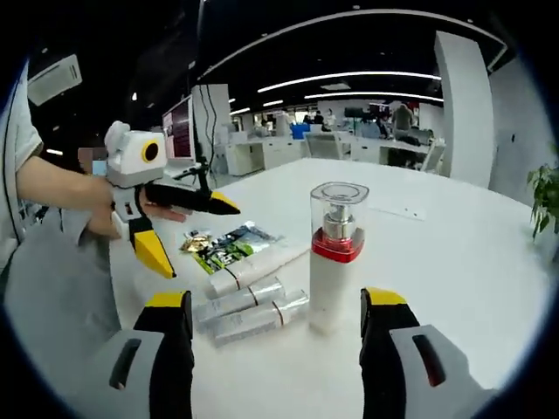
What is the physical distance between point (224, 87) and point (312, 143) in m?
4.178

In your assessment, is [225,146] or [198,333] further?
[225,146]

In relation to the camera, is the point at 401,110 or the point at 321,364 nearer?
the point at 321,364

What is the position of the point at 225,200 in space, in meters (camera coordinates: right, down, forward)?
(-0.072, -0.015, 0.258)

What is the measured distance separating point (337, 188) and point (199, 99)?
5.308 m

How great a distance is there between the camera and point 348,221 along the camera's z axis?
12.2 cm

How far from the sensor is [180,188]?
22.7 centimetres

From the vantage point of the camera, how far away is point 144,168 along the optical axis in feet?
0.591

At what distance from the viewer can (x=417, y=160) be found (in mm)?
2310

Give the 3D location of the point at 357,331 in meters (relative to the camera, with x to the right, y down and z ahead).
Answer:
(0.098, 0.144, 0.171)

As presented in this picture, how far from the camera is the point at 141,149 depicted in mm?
163

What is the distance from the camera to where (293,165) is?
1.012 m

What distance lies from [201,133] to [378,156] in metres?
4.102

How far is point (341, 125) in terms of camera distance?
5.222m

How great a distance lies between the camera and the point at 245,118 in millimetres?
5459

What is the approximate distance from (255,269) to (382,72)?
5338 millimetres

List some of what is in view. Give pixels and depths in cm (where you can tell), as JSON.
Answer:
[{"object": "white table", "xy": [489, 262]}, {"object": "longer white tube", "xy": [253, 268], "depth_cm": 26.7}]
